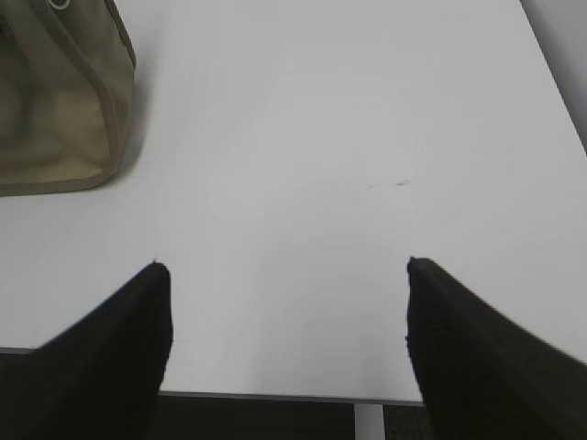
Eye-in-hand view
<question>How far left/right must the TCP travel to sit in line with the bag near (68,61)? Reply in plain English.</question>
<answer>15.3 cm left.</answer>
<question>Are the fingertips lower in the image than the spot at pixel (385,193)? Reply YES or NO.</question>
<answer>YES.</answer>
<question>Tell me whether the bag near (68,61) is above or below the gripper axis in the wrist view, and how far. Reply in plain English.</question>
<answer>Just 3.2 cm up.</answer>
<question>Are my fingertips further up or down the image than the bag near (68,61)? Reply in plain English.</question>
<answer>In the image, the fingertips appear further down.</answer>
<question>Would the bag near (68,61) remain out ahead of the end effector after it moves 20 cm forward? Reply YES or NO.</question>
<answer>YES</answer>
